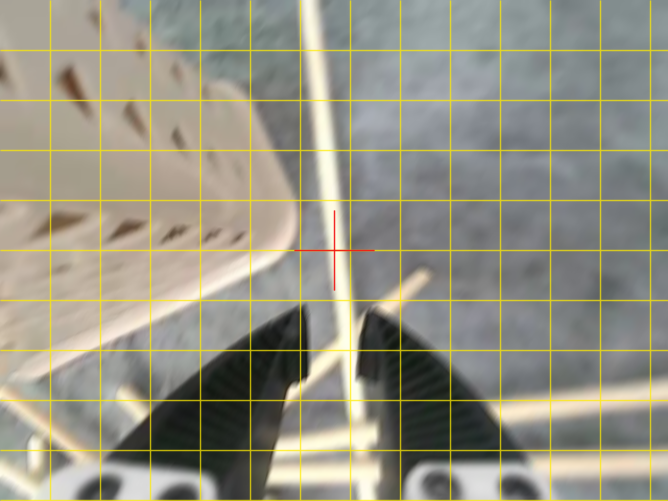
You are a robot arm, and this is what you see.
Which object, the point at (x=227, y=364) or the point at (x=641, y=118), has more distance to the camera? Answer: The point at (x=641, y=118) sits farther back.
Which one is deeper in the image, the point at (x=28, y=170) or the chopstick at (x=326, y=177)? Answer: The farther one is the chopstick at (x=326, y=177).
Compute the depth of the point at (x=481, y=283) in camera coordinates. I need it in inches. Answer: The point at (x=481, y=283) sits about 5.9 inches away.
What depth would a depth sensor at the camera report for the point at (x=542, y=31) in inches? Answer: Depth: 5.9 inches.
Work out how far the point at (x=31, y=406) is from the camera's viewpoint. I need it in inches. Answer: The camera is 7.0 inches from the point at (x=31, y=406).
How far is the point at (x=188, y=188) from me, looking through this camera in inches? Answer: It's 4.1 inches away.
